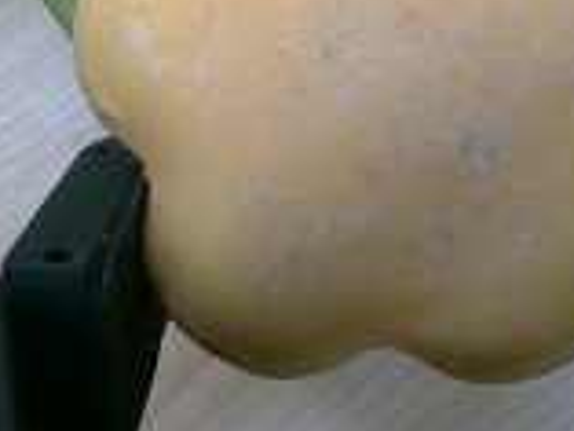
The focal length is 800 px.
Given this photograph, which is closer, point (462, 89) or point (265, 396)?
point (462, 89)

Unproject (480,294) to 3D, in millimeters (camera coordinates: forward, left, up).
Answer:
(81, -20, -8)

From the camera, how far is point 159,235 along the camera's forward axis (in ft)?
0.276

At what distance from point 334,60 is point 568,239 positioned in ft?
0.098

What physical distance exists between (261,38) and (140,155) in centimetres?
1.9

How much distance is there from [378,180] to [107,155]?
3.4 centimetres

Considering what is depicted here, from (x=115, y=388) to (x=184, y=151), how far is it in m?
0.024

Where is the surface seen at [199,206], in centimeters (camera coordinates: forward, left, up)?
(8.0, 0.9, 0.1)

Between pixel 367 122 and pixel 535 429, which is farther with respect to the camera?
pixel 535 429

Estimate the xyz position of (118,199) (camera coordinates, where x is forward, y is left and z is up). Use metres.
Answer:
(0.084, 0.018, 0.002)

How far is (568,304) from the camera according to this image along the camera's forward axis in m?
0.082

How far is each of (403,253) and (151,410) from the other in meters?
0.130

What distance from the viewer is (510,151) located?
7.8 cm

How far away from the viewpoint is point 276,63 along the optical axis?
76 millimetres

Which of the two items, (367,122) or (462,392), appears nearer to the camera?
(367,122)

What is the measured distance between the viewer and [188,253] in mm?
82

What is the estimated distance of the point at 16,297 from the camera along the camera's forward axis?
0.241 feet

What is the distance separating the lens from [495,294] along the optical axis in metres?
0.081

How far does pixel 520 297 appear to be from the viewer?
81 mm

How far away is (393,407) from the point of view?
0.616ft

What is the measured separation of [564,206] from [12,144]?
0.466 feet
